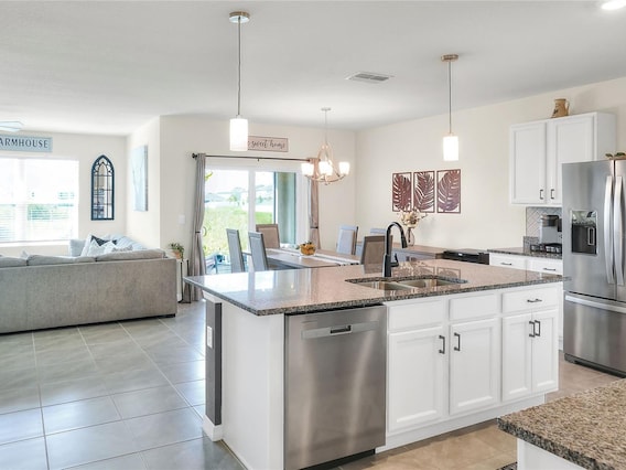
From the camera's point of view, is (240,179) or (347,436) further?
(240,179)

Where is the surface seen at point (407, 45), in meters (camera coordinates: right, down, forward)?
(0.72, -1.44, 3.90)

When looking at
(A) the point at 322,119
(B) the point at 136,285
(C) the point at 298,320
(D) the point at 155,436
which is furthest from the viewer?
(A) the point at 322,119

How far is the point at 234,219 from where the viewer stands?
7.88m

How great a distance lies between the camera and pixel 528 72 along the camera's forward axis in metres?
4.68

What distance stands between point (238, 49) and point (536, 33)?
217 centimetres

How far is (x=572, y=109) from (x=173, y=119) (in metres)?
4.93

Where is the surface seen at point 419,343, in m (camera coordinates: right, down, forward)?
(0.60, 0.61, 2.87)

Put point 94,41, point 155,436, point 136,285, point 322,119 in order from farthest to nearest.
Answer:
point 322,119, point 136,285, point 94,41, point 155,436

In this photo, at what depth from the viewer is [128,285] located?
588 centimetres

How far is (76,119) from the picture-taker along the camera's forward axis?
23.8ft

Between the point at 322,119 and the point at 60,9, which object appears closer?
the point at 60,9

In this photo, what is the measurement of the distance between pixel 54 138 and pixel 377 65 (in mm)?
6463

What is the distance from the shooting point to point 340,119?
23.7 feet

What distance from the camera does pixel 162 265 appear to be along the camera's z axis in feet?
20.0

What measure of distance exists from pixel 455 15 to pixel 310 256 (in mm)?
3274

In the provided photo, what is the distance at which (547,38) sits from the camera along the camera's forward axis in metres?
3.76

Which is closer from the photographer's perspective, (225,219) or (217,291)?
(217,291)

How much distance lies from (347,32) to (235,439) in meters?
2.77

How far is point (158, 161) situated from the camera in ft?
23.2

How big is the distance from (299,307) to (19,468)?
173cm

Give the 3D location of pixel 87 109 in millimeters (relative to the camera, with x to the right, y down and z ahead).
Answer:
(-2908, -1614, 6496)

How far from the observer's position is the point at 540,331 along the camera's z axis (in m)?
3.35
